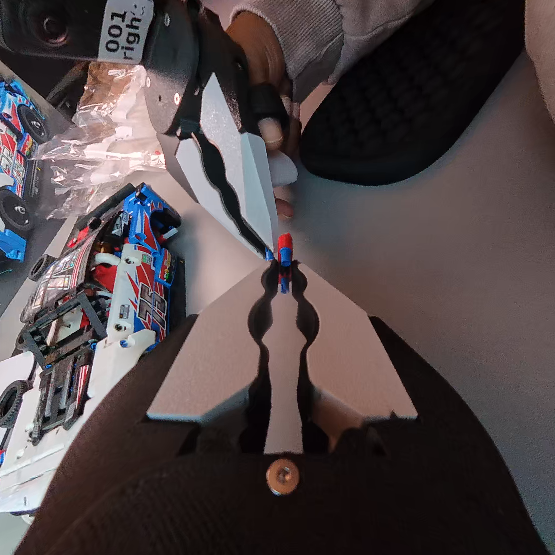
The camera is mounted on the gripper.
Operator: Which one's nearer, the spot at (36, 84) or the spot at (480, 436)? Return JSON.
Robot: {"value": "spot at (480, 436)"}
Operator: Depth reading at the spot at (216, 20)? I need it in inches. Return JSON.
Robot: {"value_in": 6.2}
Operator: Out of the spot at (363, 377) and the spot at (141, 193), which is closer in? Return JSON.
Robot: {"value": "spot at (363, 377)"}
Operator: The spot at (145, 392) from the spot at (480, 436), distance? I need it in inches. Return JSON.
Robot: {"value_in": 3.1}
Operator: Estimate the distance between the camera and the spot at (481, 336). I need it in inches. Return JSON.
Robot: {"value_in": 4.9}
